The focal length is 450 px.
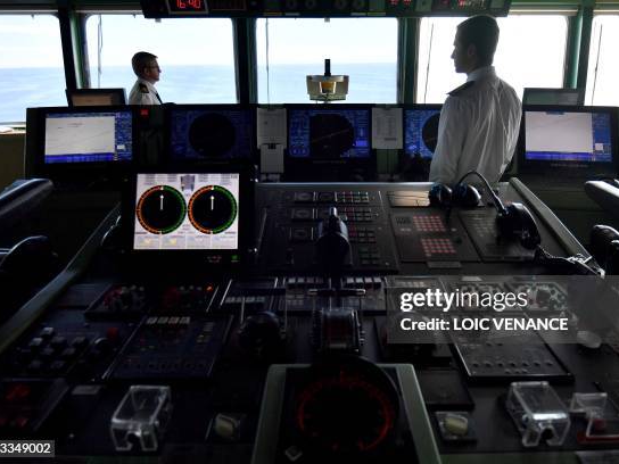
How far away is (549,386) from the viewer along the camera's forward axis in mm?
730

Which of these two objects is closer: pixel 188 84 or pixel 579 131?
pixel 579 131

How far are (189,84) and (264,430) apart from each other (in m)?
6.86

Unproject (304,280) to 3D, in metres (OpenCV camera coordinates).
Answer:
(-0.01, 0.12, 1.14)

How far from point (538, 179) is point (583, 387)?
2193 mm

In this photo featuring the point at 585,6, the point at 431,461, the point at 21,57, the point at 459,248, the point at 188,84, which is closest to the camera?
the point at 431,461

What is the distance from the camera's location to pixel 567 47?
483 cm

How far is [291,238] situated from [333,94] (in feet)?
6.93

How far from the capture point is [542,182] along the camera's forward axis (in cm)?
264

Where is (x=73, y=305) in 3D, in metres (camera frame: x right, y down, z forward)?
(-0.56, 0.17, 1.09)

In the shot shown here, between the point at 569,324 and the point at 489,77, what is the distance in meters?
1.73

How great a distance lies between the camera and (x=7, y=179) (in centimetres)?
470

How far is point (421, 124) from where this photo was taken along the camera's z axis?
2.69 m

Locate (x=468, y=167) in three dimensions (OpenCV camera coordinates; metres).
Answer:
(0.82, -0.33, 2.29)

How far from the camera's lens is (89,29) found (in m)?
5.00

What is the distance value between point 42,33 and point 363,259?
17.7 feet

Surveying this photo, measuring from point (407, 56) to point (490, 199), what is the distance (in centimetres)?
377

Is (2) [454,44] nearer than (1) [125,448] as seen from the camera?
No

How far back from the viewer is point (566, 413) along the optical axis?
0.65m

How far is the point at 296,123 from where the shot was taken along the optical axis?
2.65 metres

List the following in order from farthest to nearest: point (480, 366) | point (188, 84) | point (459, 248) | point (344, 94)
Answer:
point (188, 84)
point (344, 94)
point (459, 248)
point (480, 366)

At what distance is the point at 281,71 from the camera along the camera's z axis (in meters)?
4.99

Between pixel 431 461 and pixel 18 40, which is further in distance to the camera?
pixel 18 40
